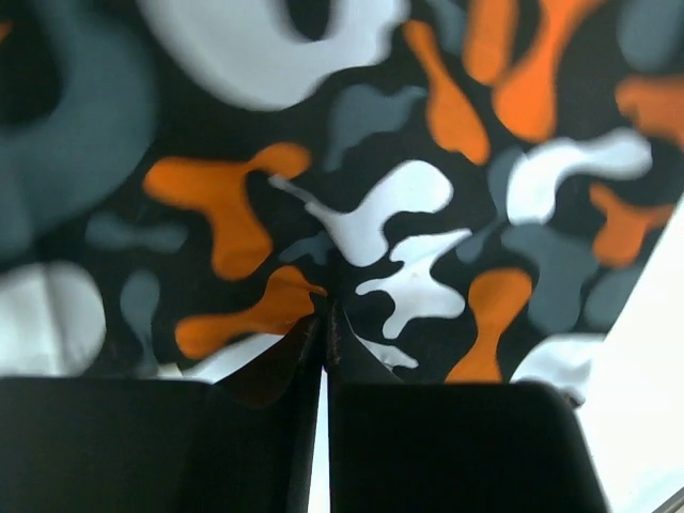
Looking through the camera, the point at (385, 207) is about 13.5 cm away.
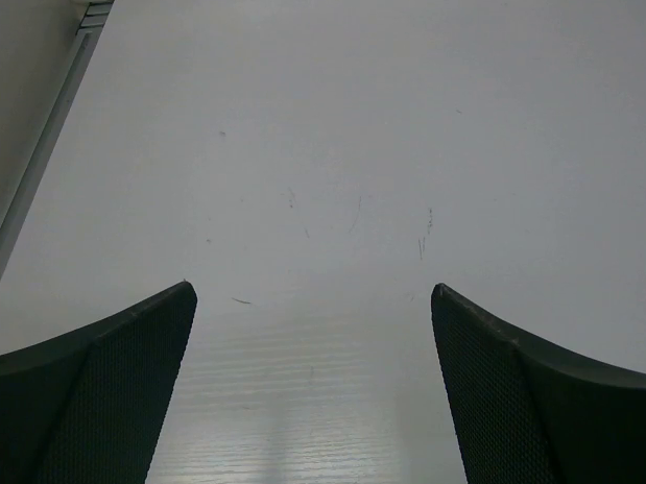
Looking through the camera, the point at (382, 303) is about 26.7 cm away.
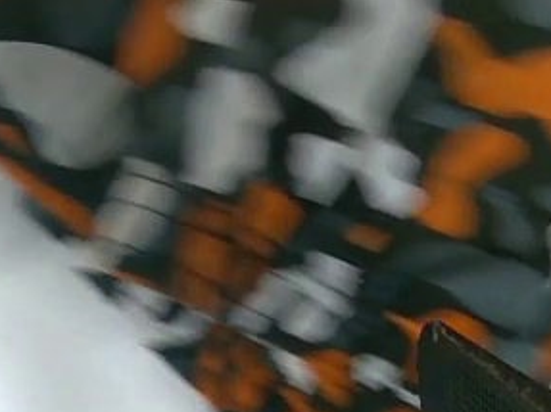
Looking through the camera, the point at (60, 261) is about 23.9 cm away.
